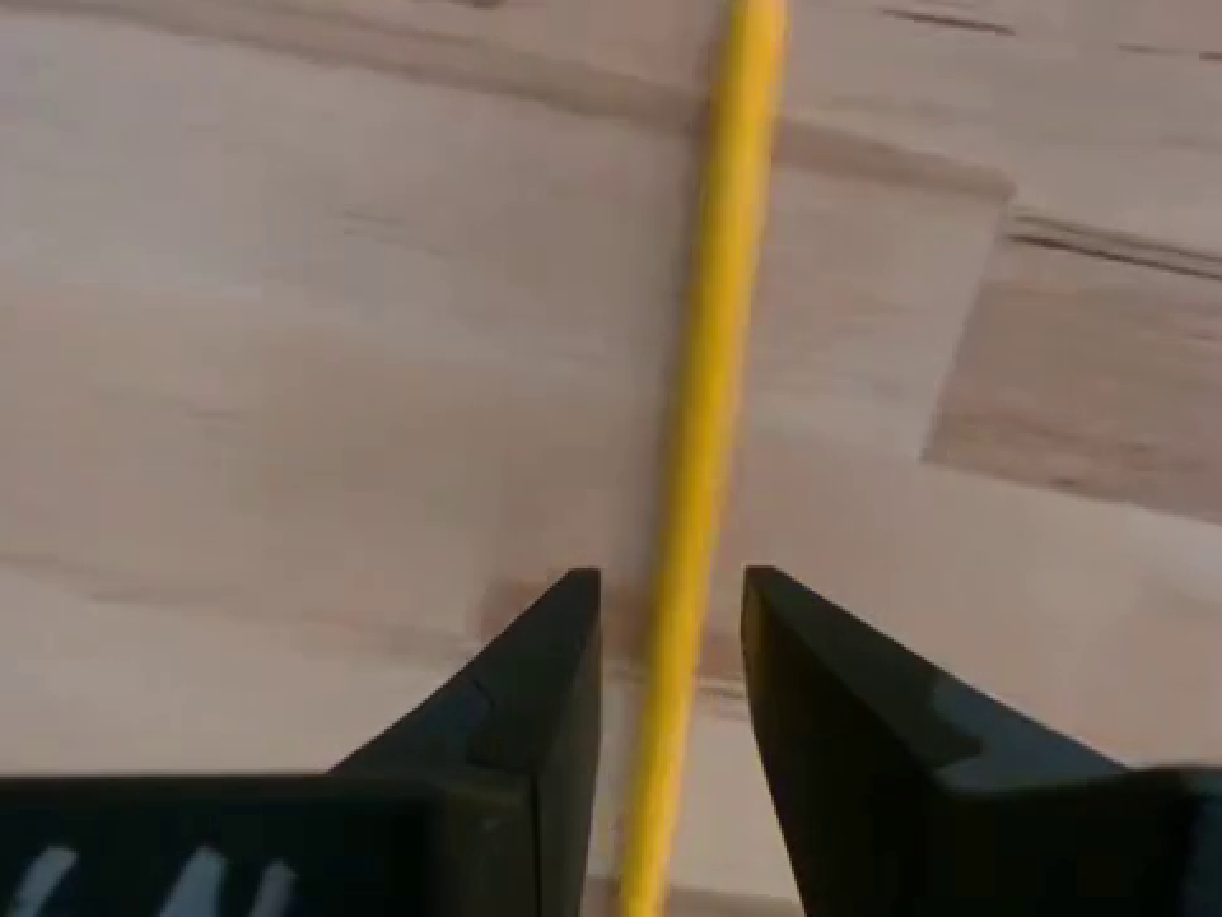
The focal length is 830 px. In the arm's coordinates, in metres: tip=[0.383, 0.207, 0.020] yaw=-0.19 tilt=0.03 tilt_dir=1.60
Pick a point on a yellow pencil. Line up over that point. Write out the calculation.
Yellow pencil: at (703, 436)
Going straight down, the gripper lands at: (672, 533)
Offset right in the picture ~ 0.005 m
Offset up in the picture ~ 0.016 m
Picture right, in the arm's axes = (cos(yaw), sin(yaw)) = (cos(-0.19), sin(-0.19)) = (0.982, -0.189)
Picture up, in the arm's axes = (-sin(yaw), cos(yaw)) = (0.189, 0.982)
Move = offset right * picture right + offset up * picture up = 0.005 * (0.982, -0.189) + 0.016 * (0.189, 0.982) = (0.008, 0.015) m
Goal = tip + move = (0.383, 0.207) + (0.008, 0.015) = (0.391, 0.222) m
Distance to move = sqrt(0.008**2 + 0.015**2) = 0.017 m
Lined up to begin with (within 0.02 m)? 0.017 < 0.02, so yes
